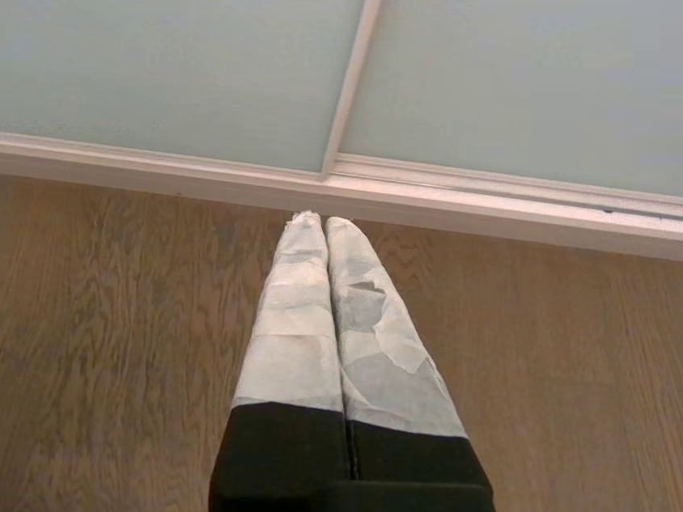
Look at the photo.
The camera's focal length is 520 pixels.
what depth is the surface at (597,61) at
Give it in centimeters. 55.8 centimeters
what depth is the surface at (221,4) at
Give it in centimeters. 50.2 centimeters
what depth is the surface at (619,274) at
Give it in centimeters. 86.0 centimeters
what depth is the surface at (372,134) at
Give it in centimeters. 65.1 centimeters
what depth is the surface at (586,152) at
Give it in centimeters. 67.9 centimeters
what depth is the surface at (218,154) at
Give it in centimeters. 70.7 centimeters
